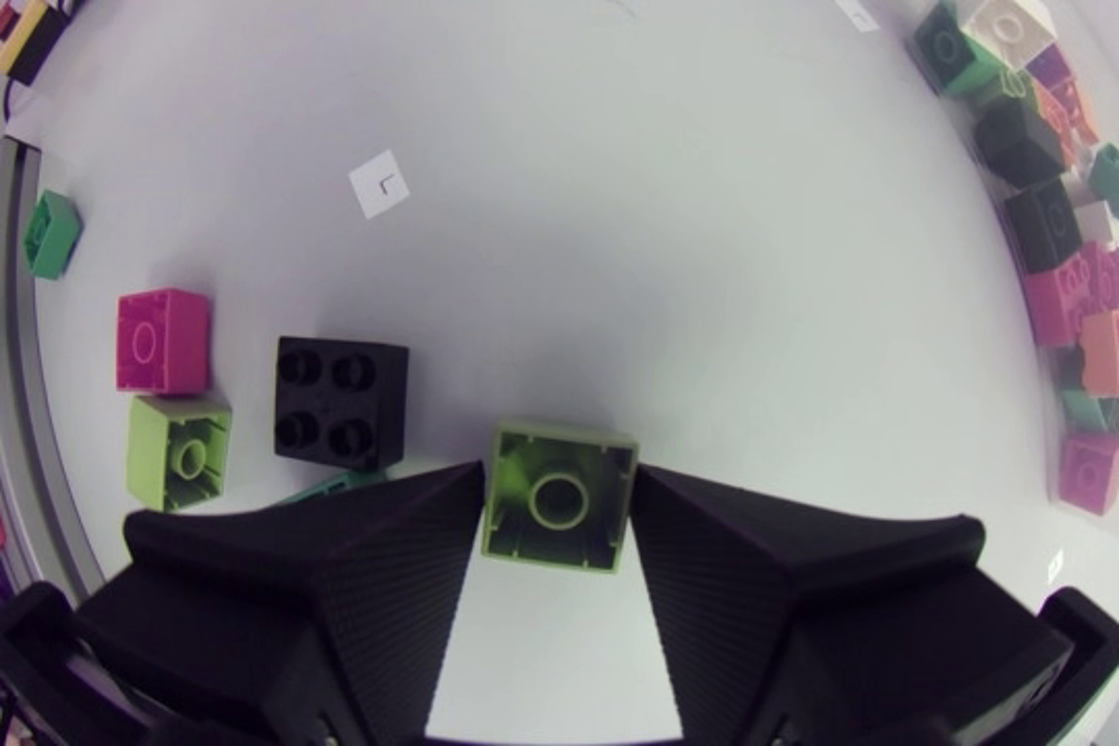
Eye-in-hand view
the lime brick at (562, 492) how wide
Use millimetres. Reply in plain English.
The lime brick at (562, 492) is roughly 36 millimetres across.
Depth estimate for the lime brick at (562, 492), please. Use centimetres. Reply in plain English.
Looking through the camera, the lime brick at (562, 492) is about 12.0 centimetres away.
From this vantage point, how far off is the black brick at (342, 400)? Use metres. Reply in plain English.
Looking through the camera, the black brick at (342, 400) is about 0.106 metres away.
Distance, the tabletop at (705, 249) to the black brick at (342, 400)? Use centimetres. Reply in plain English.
A straight line from the tabletop at (705, 249) to the black brick at (342, 400) would be 10.3 centimetres long.
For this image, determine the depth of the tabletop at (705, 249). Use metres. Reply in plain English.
Measured from the camera, the tabletop at (705, 249) is 0.125 metres away.
